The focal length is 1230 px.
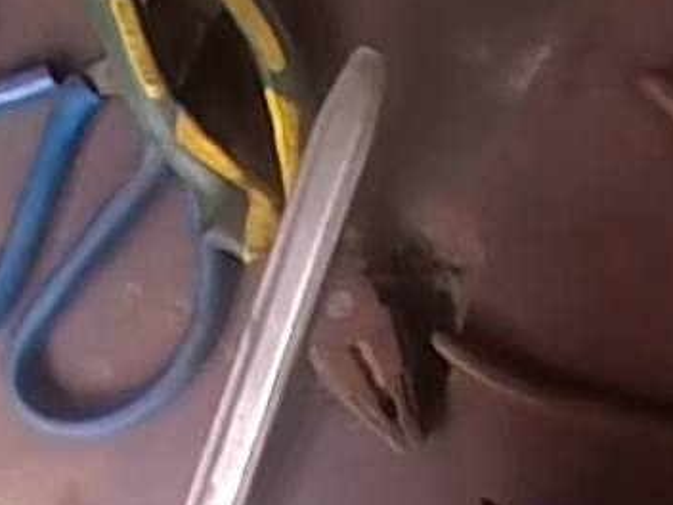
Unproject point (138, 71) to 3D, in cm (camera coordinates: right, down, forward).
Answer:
(-5.9, -5.3, 37.7)

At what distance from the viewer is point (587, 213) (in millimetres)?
375

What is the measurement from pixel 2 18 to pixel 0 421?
0.134 meters

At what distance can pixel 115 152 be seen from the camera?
40.9 centimetres

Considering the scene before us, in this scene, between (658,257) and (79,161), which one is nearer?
(658,257)

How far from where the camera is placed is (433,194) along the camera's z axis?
1.281ft

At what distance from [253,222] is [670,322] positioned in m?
0.129

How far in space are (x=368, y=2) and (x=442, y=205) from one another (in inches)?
2.69

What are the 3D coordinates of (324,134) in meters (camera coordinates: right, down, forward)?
(-0.003, -0.034, 0.368)

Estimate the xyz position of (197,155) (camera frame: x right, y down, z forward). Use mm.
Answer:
(-41, -29, 374)

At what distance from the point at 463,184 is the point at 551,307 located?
0.047 metres

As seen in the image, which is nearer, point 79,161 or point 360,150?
point 360,150

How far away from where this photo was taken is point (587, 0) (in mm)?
382

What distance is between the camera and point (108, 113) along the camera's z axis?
1.342 ft

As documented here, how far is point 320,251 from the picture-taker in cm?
36.8

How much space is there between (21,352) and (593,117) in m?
0.197

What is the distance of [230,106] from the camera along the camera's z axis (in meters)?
0.389

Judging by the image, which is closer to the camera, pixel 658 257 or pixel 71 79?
pixel 658 257

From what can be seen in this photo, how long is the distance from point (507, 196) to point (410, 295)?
4.4 centimetres

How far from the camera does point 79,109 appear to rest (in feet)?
1.334

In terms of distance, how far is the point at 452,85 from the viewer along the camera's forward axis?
0.391 m
